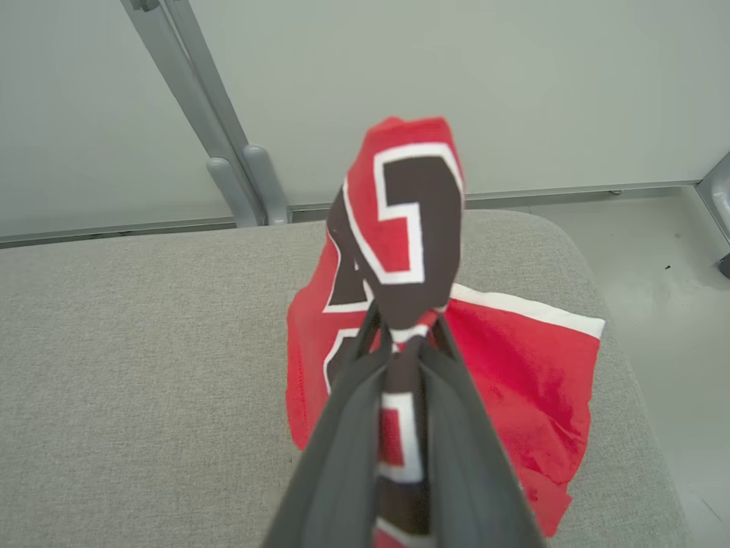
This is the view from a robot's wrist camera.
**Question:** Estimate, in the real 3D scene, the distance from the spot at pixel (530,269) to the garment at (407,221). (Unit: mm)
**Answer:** 308

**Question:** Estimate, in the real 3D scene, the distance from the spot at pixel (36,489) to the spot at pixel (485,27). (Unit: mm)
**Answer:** 649

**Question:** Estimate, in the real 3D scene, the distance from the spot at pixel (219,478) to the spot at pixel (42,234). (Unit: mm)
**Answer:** 758

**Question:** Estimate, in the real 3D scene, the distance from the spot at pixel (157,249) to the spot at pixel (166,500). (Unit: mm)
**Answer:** 238

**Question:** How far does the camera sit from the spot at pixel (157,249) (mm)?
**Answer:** 399

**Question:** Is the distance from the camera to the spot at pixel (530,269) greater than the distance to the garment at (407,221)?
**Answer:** Yes.

